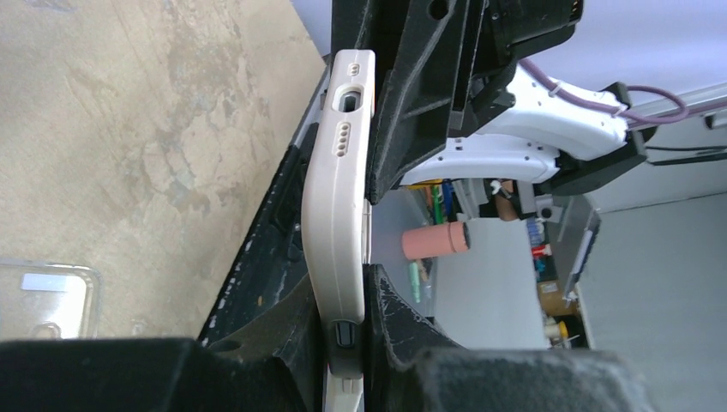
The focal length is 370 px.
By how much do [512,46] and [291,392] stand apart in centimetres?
25.6

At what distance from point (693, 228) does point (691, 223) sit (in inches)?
1.85

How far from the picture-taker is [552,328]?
254.6 cm

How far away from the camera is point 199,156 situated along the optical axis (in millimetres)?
361

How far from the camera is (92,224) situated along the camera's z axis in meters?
0.26

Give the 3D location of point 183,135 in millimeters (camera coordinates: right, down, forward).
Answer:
(-177, -71, 349)

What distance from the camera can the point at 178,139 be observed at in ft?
1.12

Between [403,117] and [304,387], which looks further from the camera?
[403,117]

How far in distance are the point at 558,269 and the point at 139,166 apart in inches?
29.06

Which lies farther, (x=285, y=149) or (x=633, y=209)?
(x=633, y=209)

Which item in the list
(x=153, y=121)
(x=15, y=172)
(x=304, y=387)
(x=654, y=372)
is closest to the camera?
(x=304, y=387)

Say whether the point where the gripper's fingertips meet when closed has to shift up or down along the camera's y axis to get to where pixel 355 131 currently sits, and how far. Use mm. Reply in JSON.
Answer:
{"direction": "up", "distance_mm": 42}

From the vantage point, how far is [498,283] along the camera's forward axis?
2.56m

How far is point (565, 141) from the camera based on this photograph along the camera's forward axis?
1.258 ft

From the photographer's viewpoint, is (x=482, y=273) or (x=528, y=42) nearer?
(x=528, y=42)

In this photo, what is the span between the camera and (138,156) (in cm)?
30.5

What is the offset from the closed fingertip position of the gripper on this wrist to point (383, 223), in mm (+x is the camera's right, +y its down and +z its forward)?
(36, 2, 574)

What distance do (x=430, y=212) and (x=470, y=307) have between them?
1.74 m

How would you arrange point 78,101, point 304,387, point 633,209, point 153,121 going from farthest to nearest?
point 633,209 > point 153,121 > point 78,101 > point 304,387

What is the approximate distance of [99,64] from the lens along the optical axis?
28.9cm

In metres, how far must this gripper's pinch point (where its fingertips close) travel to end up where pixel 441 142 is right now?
0.08

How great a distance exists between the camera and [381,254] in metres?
0.68

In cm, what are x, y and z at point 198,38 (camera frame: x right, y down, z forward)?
(-18.2, -18.2, 38.9)

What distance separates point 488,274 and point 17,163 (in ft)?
8.79

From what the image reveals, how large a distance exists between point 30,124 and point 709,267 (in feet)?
11.48

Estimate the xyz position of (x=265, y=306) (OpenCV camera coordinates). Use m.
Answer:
(-0.112, 0.105, 0.398)

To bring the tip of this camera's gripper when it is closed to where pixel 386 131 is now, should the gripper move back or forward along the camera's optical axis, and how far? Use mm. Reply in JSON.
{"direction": "back", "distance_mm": 19}
